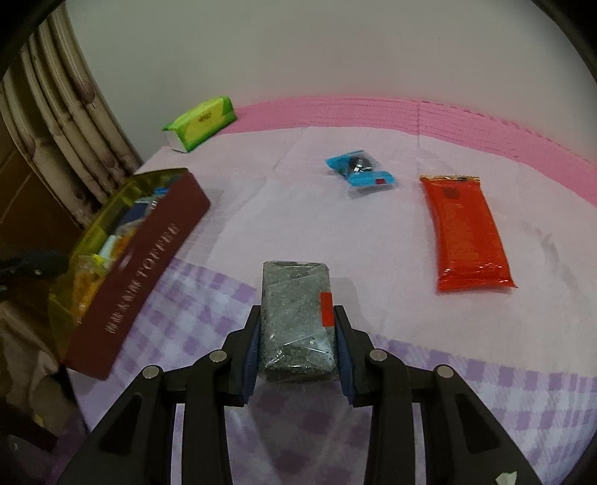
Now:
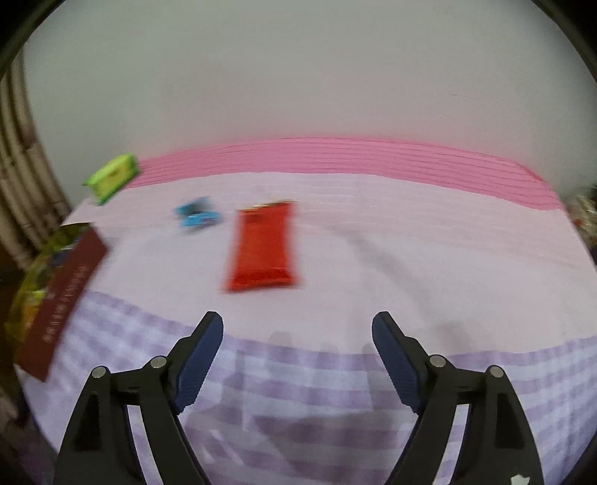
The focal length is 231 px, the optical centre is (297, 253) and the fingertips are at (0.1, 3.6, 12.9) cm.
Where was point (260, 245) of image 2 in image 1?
[468, 231]
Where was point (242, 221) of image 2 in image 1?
[430, 192]
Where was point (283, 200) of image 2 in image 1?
[469, 176]
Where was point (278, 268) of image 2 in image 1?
[500, 267]
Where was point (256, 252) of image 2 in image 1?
[466, 239]
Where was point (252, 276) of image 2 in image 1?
[471, 274]
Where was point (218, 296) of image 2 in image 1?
[424, 297]
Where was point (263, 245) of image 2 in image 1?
[473, 232]
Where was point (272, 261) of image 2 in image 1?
[490, 256]
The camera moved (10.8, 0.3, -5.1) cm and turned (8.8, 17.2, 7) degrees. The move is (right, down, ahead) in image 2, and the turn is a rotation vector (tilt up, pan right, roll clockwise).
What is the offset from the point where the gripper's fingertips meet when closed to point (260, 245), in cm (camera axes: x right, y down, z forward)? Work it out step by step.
Same point in image 1: (468, 231)
Lens distortion: too large to triangulate
Estimated depth ~ 20.6 cm
Right of the camera = (x - centre x) * depth / focal length = (260 - 297) * 20.6 / 231 = -3.3 cm
Down from the camera = (y - centre y) * depth / focal length = (245 - 253) * 20.6 / 231 = -0.7 cm
From the fingertips = (right, down, depth) - fingertips = (-3.3, -0.7, 20.6) - (0.1, 3.6, 12.9) = (-3.4, -4.3, 7.7) cm
If I closed now, would that point be between the fingertips? no
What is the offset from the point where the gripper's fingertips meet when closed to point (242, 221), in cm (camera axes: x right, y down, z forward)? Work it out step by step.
Same point in image 1: (430, 192)
Lens distortion: too large to triangulate
Estimated depth ~ 23.6 cm
Right of the camera ~ -5.8 cm
Down from the camera ~ -3.4 cm
From the fingertips = (right, down, depth) - fingertips = (-5.8, -3.4, 23.6) - (0.1, 3.6, 12.9) = (-5.9, -7.0, 10.7) cm
If I closed now, would that point be between the fingertips? no
